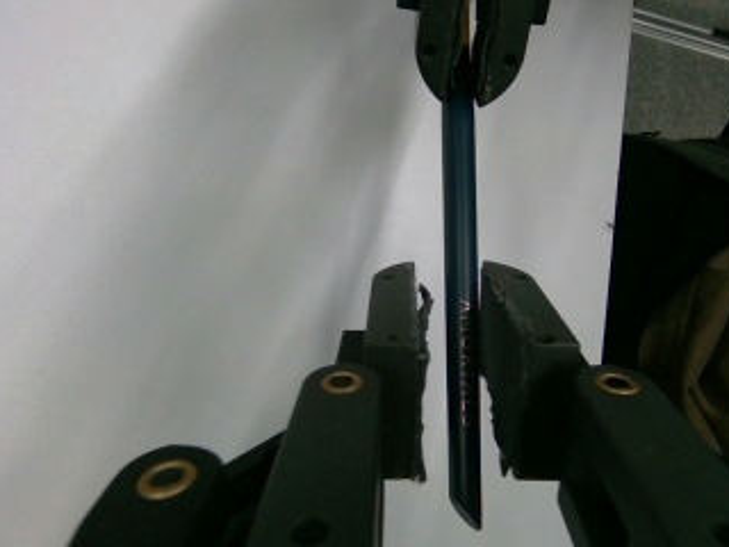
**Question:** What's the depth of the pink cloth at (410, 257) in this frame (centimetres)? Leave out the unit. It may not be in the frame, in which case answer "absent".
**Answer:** absent

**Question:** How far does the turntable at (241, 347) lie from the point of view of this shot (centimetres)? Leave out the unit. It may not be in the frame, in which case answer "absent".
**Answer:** absent

**Question:** Let me know the depth of the point at (171, 511). (Unit: centimetres) Leave out the unit.
**Answer:** 5.3

**Question:** The point at (705, 23) — depth (centimetres)? Leave out the unit.
**Answer:** 115.9

